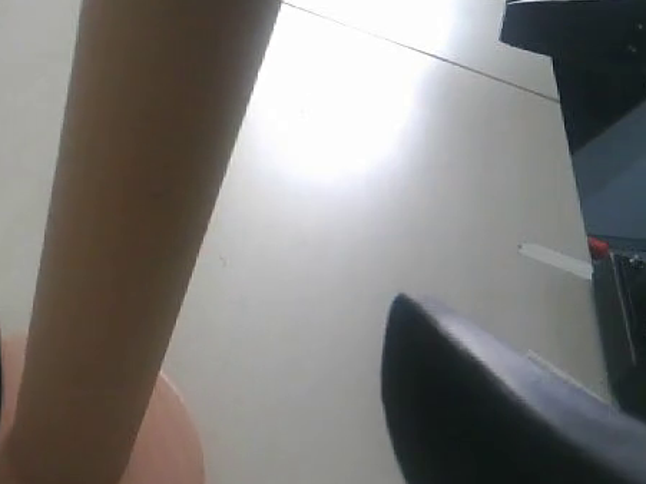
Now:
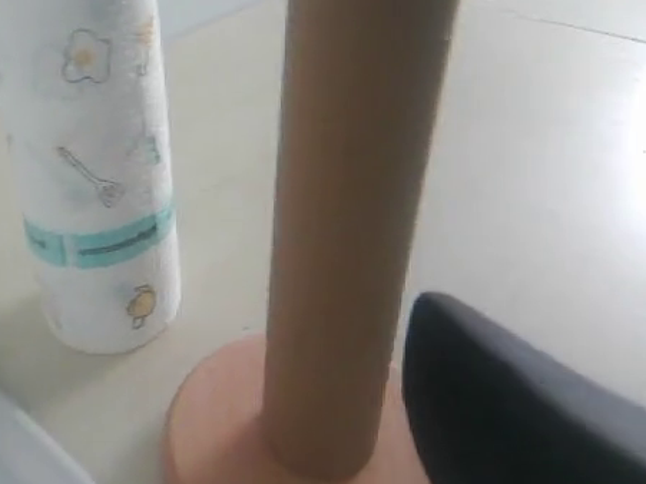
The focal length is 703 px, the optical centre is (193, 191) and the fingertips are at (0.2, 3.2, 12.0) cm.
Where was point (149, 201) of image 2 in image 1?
out of view
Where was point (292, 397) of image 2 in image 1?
[57, 428]
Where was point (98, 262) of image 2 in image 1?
out of view
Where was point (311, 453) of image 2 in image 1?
[76, 476]
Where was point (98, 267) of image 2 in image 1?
out of view
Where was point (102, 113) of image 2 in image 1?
out of view
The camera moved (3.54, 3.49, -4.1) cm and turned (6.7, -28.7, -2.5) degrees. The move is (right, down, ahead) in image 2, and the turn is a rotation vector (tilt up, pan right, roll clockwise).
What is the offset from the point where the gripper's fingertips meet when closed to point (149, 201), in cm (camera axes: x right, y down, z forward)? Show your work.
Same point in image 1: out of view, so can't triangulate
Estimated depth: about 35.3 cm
Right of the camera = (x - centre x) * depth / focal length = (149 - 193) * 35.3 / 703 = -2.2 cm
Down from the camera = (y - centre y) * depth / focal length = (201 - 191) * 35.3 / 703 = 0.5 cm
From the fingertips = (right, down, depth) - fingertips = (-2.2, 0.5, 35.3) - (0.2, 3.2, 12.0) = (-2.4, -2.7, 23.3) cm
Between the fingers? no
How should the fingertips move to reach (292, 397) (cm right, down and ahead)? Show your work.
Same point in image 1: (57, 428)
Lens distortion: small
Without the rotation = (57, 428) rotated by (-6.7, 28.7, 2.5) degrees = (407, 535)
Shift in y = 535 - 397 = 138 px
Pixels from centre = 535 - 191 = 344 px
Depth = (focal length * move down - pixels from centre * move ahead) / shift = (703 * 3.49 - 344 * (-4.1)) / 138 = (2453.47 - (-1410.4)) / 138 = 3863.87 / 138 = 28.0 cm
Right of the camera = (x - centre x) * depth / focal length = (292 - 193) * 28.0 / 703 = 3.9 cm
Down from the camera = (y - centre y) * depth / focal length = (397 - 191) * 28.0 / 703 = 8.2 cm
From the fingertips = (right, down, depth) - fingertips = (3.9, 8.2, 28.0) - (0.2, 3.2, 12.0) = (3.7, 5.0, 16.0) cm
Between the fingers? no
